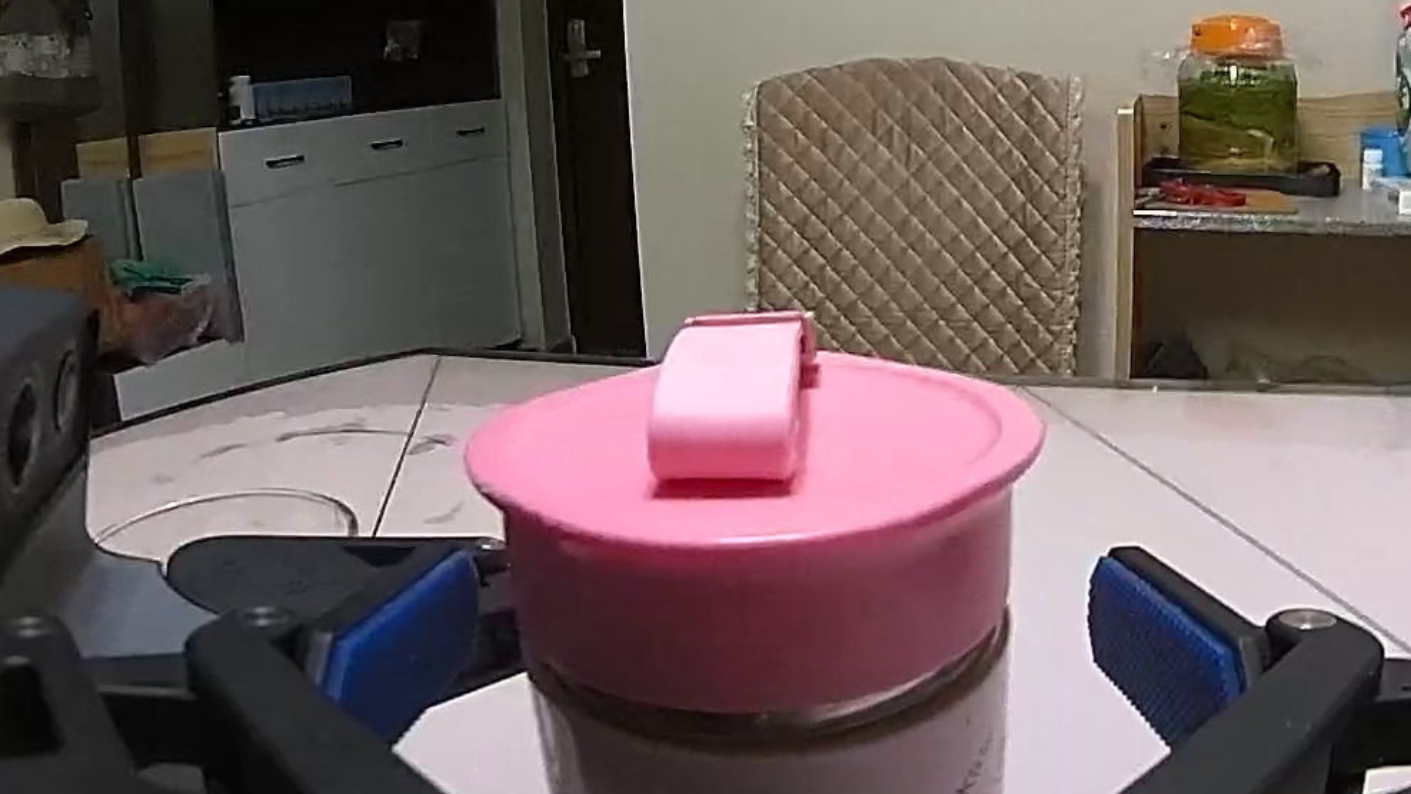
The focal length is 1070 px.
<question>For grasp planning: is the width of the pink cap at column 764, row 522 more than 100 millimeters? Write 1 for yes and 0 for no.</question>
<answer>0</answer>
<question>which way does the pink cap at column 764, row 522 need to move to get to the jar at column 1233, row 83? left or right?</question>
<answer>Right.</answer>
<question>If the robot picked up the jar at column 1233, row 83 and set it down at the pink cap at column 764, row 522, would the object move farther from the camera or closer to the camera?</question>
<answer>Closer.</answer>
